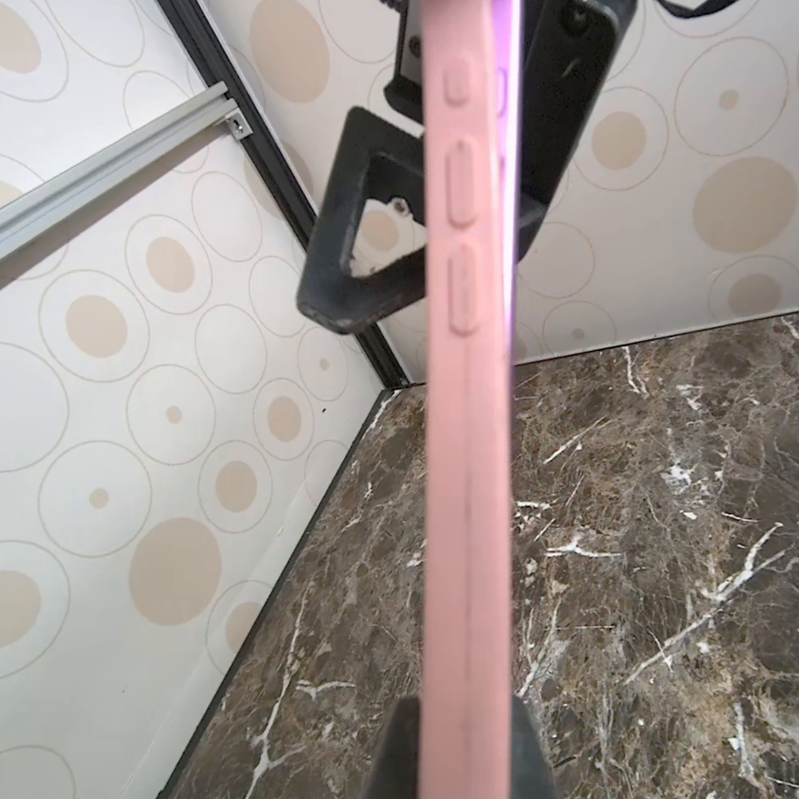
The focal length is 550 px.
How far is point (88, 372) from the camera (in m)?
0.537
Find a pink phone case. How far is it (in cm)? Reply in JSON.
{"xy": [471, 65], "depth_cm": 7.7}
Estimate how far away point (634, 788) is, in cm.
35.6
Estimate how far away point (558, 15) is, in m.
0.135
